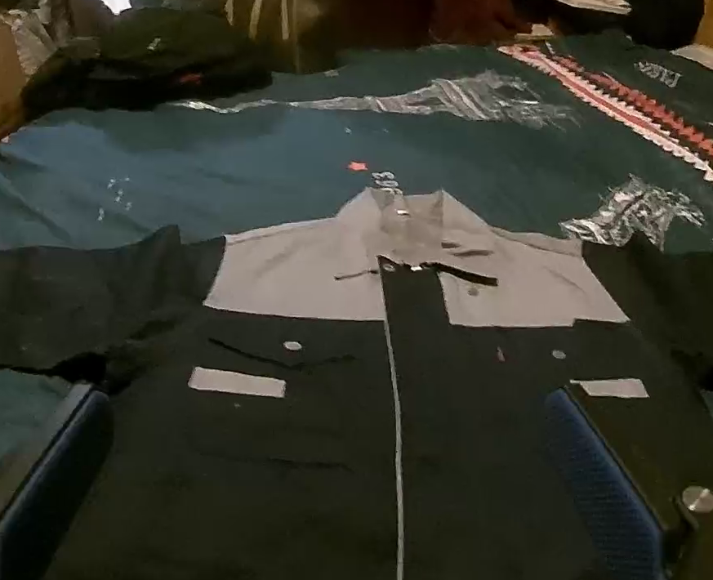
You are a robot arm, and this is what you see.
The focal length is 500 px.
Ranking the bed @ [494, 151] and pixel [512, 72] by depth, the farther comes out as pixel [512, 72].
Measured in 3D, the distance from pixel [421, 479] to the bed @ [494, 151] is 58.6 cm.
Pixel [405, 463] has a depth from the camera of 35.5 cm.
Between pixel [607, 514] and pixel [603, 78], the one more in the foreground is pixel [607, 514].
